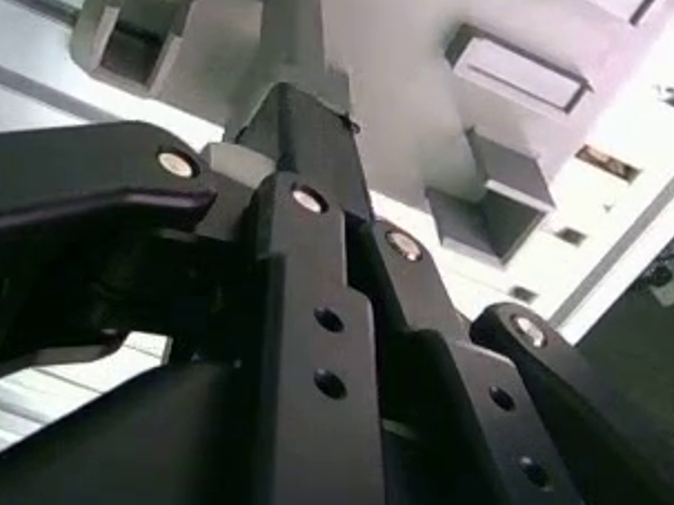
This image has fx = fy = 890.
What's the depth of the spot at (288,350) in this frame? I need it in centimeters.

Roughly 8.9 cm from the viewpoint.

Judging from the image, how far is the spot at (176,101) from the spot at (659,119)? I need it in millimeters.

Best guess: 210 mm.

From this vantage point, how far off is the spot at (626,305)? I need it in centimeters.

Depth: 153.7 cm.

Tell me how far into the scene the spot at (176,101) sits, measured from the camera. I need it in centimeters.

Around 37.0 cm.

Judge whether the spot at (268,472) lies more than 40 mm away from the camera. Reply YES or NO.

YES.

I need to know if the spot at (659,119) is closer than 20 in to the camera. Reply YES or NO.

YES.

